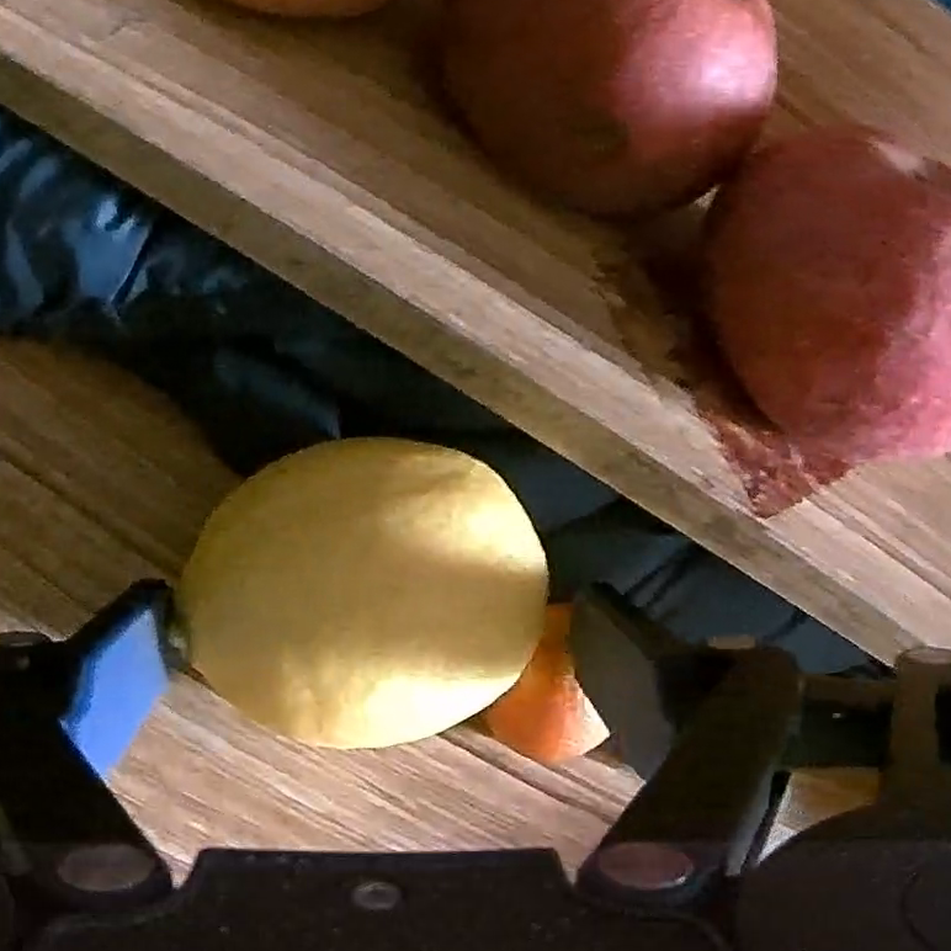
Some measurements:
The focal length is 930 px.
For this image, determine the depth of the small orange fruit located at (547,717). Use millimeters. 164mm from the camera.
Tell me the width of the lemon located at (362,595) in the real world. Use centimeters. Around 6cm, I'd say.
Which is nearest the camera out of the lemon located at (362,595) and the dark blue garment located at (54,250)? the lemon
